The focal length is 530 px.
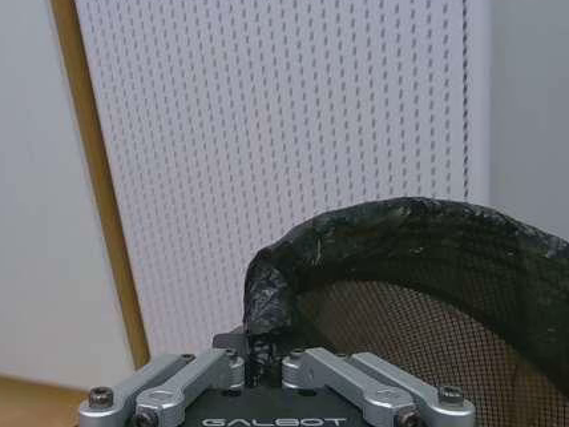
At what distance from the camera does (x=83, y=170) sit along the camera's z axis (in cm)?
78.9

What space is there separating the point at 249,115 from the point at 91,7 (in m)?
0.28

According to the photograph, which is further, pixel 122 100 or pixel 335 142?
pixel 122 100

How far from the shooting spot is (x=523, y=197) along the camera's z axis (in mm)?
1060

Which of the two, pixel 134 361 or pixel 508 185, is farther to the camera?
pixel 508 185

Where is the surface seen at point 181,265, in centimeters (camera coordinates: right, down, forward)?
(-16.2, 8.1, 80.7)

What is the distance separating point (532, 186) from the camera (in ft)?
3.44

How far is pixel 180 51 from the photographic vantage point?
69.3 centimetres

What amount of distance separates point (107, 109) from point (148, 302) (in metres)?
0.32

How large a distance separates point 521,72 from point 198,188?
636mm

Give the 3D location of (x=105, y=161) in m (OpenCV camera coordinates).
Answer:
(-0.282, -0.082, 0.802)

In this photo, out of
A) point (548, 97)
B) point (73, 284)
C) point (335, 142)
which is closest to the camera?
point (335, 142)

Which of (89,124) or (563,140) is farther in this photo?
(563,140)

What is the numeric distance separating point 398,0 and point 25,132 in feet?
1.91

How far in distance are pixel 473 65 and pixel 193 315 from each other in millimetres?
535

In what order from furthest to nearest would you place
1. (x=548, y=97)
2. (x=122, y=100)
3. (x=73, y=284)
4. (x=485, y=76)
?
(x=548, y=97)
(x=73, y=284)
(x=122, y=100)
(x=485, y=76)

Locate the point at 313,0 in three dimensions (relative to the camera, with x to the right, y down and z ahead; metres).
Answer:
(0.032, -0.250, 0.623)

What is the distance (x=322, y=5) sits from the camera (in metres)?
0.62

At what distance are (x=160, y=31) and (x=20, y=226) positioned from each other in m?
0.43

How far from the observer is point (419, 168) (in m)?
0.65

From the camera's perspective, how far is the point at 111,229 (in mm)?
828

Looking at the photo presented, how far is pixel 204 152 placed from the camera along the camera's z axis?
731 mm

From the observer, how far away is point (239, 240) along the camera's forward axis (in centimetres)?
75.9
